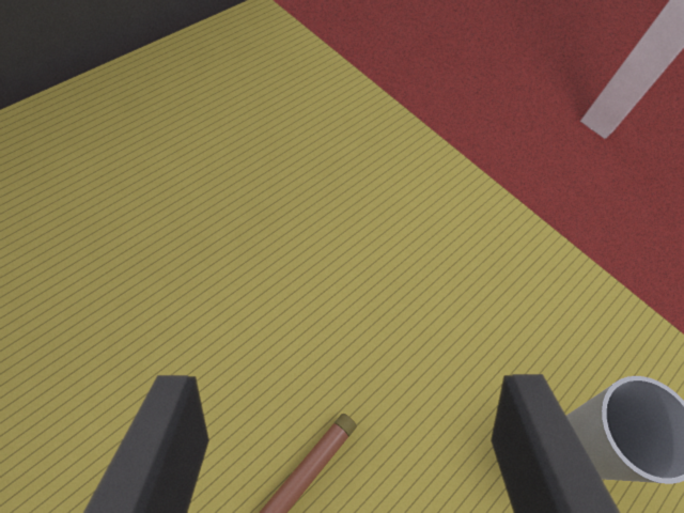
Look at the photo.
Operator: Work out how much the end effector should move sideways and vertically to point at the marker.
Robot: left 0.027 m / down 0.228 m
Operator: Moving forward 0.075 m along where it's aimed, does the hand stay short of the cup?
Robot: yes
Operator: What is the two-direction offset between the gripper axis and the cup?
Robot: right 0.222 m / down 0.214 m
